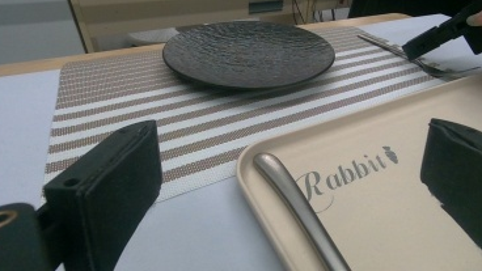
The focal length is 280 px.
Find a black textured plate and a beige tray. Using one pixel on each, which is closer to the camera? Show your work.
Black textured plate: at (237, 54), depth ≈ 36.1 cm
Beige tray: at (393, 231), depth ≈ 16.8 cm
Depths: 16.8 < 36.1
Closer to the camera: beige tray
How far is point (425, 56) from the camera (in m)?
0.403
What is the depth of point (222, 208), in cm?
18.0
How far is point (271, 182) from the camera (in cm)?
19.3
